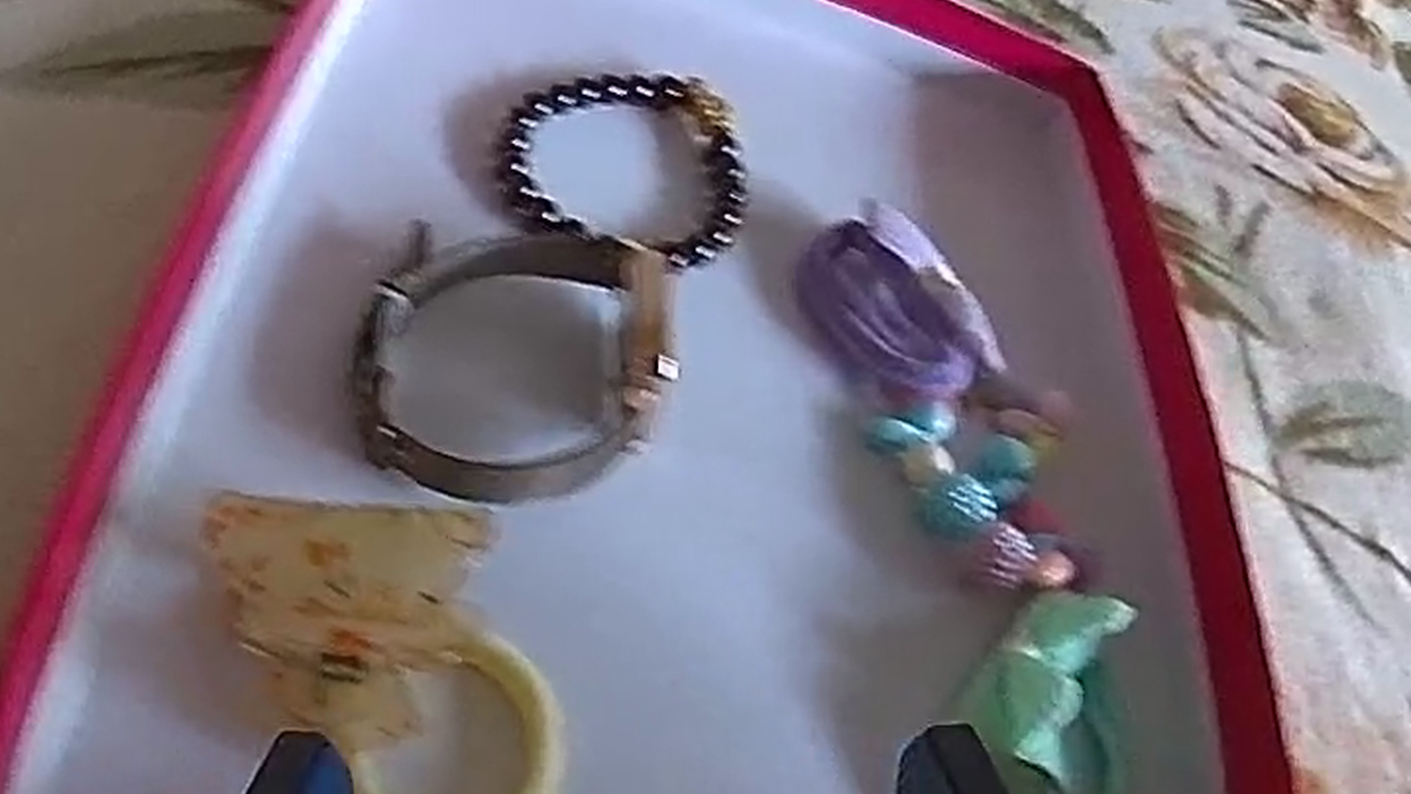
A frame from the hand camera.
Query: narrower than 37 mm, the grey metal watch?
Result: no
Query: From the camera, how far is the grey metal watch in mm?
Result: 228
